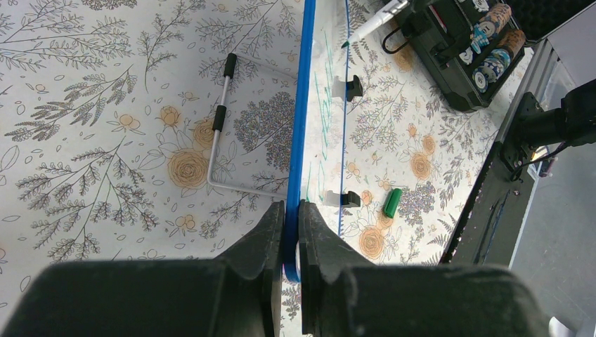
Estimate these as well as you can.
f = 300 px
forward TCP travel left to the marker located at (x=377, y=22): 15.4 cm
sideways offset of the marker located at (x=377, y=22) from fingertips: 6.2 cm right
